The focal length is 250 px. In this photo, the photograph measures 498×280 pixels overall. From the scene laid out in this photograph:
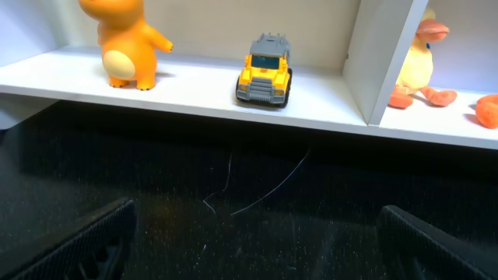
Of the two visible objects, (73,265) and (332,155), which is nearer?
(73,265)

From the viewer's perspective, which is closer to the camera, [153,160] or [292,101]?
[292,101]

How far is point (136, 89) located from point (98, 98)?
48mm

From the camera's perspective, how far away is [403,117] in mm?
303

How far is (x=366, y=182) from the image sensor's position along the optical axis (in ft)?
1.113

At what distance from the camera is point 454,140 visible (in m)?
0.280

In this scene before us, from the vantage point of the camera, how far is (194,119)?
0.458 m

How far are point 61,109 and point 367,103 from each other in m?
0.519

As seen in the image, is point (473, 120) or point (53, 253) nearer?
point (53, 253)

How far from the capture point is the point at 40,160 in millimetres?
349

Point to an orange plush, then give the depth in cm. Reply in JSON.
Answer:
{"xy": [129, 42], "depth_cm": 29.9}

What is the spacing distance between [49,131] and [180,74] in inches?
9.40

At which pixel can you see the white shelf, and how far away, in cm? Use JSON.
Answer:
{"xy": [327, 117], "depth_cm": 29.9}

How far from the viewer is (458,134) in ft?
0.913

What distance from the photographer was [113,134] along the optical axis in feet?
1.350

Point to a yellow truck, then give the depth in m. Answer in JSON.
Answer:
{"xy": [266, 71], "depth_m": 0.284}

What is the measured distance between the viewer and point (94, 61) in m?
0.424

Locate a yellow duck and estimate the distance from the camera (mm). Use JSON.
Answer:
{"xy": [416, 65], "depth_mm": 322}

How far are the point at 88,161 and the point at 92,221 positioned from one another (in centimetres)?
32.4

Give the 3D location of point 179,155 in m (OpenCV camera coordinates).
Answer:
(-0.094, 0.023, 0.371)

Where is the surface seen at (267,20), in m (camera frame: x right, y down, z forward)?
(0.041, -0.198, 0.415)

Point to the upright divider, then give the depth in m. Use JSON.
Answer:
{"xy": [373, 62], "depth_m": 0.291}
